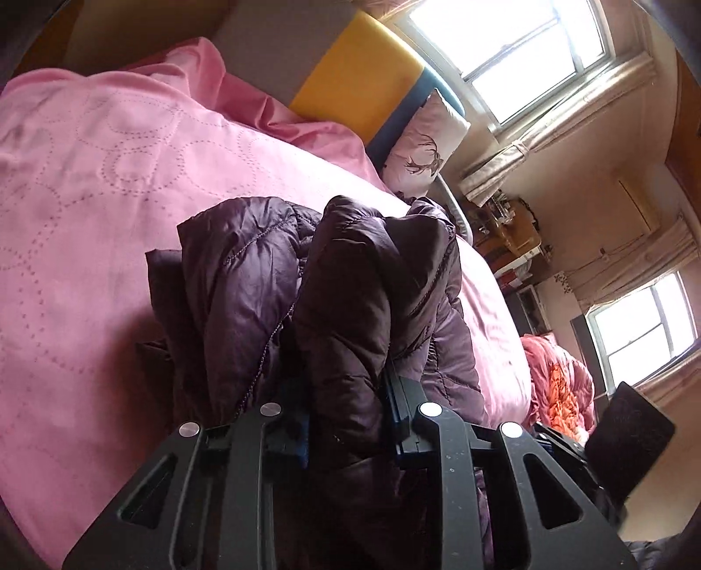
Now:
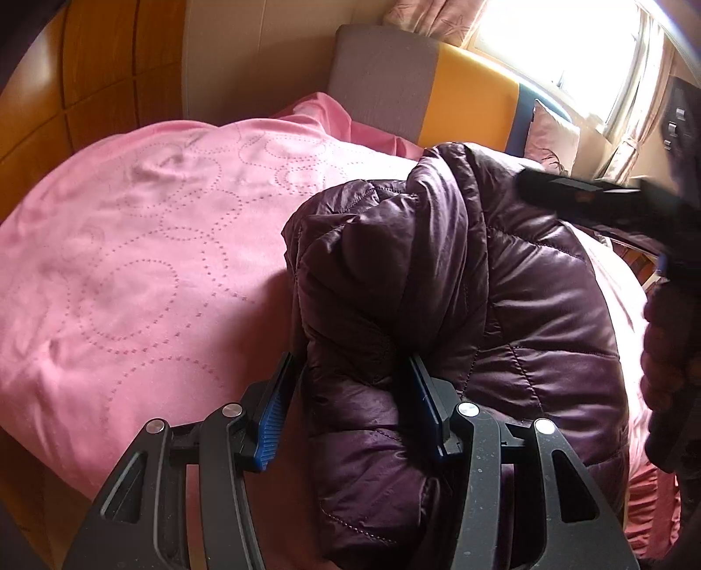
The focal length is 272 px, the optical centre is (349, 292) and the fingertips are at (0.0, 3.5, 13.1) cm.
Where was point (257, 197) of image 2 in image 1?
[78, 197]
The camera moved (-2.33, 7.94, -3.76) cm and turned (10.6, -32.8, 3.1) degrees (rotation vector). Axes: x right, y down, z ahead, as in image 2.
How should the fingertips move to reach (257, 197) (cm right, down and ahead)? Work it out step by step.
Match in image 1: (78, 197)
Lens distortion: too large to triangulate
Depth ≈ 31.1 cm
Right of the camera ≈ -11.6 cm
Down from the camera ≈ -11.9 cm
Offset = (right, down, depth) - fingertips = (-11.6, -11.9, 31.1) - (0.0, 3.5, 13.1) = (-11.6, -15.4, 18.0) cm
If I closed now, would that point be between the fingertips? no
